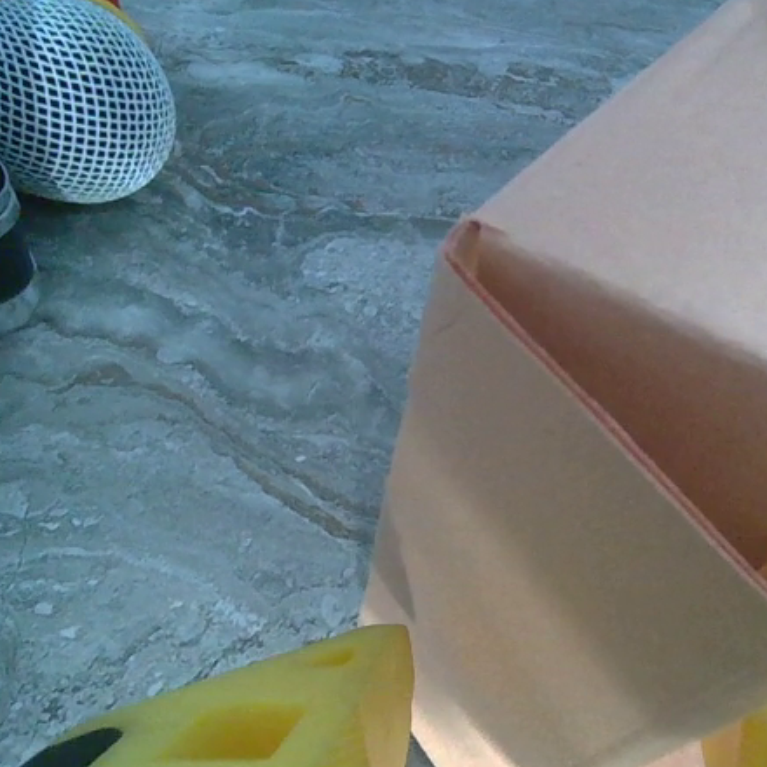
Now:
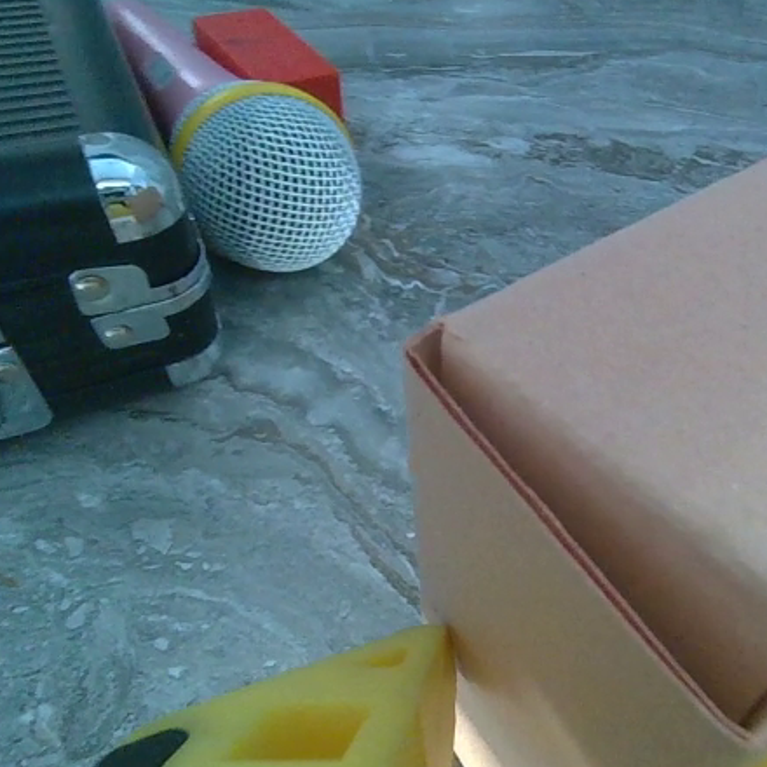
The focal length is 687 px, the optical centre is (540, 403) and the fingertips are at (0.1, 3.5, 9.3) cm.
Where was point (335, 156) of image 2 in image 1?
[142, 65]
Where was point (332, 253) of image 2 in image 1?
[149, 180]
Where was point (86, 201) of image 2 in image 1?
out of view
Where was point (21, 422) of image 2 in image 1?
out of view
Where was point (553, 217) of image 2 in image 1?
[380, 135]
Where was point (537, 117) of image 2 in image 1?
[344, 33]
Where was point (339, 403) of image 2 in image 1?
[190, 339]
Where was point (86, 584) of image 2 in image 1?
out of view
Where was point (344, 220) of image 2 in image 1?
[161, 140]
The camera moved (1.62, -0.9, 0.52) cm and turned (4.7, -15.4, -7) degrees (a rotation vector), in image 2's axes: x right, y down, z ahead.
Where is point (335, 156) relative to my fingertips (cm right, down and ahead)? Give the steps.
Match in image 1: (142, 65)
Lens distortion: small
Without the rotation = (142, 65) rotated by (-4.7, 15.4, 7) degrees = (402, 132)
Disparity in x = 402 - 335 = 67 px
Pixels from centre = 402 - 540 = -138 px
Depth = (focal length * move right - pixels from centre * move ahead) / disparity = (687 * 1.62 - (-138) * 0.52) / 67 = (1112.94 - (-71.76)) / 67 = 1184.7 / 67 = 17.7 cm
Right of the camera = (x - centre x) * depth / focal length = (335 - 540) * 17.7 / 687 = -5.3 cm
Down from the camera = (y - centre y) * depth / focal length = (156 - 403) * 17.7 / 687 = -6.4 cm
Offset = (right, down, depth) - fingertips = (-5.3, -6.4, 17.7) - (0.1, 3.5, 9.3) = (-5.4, -9.9, 8.4) cm
Between the fingers? no
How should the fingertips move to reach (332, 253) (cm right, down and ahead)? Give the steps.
Match in image 1: (149, 180)
Lens distortion: small
Without the rotation = (149, 180) rotated by (-4.7, 15.4, 7) degrees = (393, 230)
Disparity in x = 393 - 332 = 61 px
Pixels from centre = 393 - 540 = -147 px
Depth = (focal length * move right - pixels from centre * move ahead) / disparity = (687 * 1.62 - (-147) * 0.52) / 61 = (1112.94 - (-76.44)) / 61 = 1189.38 / 61 = 19.5 cm
Right of the camera = (x - centre x) * depth / focal length = (332 - 540) * 19.5 / 687 = -5.9 cm
Down from the camera = (y - centre y) * depth / focal length = (253 - 403) * 19.5 / 687 = -4.3 cm
Offset = (right, down, depth) - fingertips = (-5.9, -4.3, 19.5) - (0.1, 3.5, 9.3) = (-6.0, -7.8, 10.2) cm
Between the fingers? no
